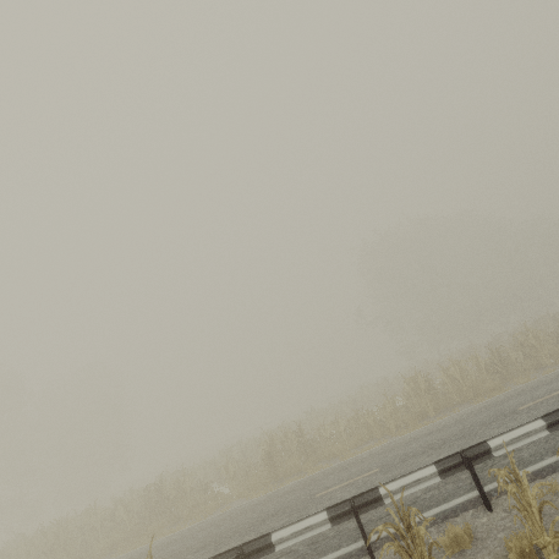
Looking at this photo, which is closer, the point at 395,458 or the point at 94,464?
the point at 395,458

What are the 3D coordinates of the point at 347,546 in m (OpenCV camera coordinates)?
(1.20, 4.60, 6.39)

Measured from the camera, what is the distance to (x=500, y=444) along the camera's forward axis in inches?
239

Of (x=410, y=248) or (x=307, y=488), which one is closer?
(x=307, y=488)

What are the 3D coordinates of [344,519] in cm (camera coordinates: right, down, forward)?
(110, 400, 620)

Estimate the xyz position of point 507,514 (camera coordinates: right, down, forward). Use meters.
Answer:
(3.48, 3.58, 5.41)

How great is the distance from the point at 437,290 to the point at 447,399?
26757 millimetres

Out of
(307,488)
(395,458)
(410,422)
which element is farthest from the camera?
(410,422)

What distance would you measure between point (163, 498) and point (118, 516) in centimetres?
268

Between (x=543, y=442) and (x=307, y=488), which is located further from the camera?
(x=307, y=488)

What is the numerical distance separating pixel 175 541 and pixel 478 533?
974 cm

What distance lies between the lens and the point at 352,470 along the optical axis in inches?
428

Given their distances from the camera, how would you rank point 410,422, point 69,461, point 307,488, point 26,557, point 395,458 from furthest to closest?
point 69,461 > point 26,557 > point 410,422 > point 307,488 > point 395,458

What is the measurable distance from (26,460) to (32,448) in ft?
9.00

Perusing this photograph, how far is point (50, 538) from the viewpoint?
52.7ft

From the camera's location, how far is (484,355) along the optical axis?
2755cm

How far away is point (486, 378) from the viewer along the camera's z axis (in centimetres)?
1572

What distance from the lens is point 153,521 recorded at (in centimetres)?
1668

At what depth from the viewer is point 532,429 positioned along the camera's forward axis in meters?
6.05
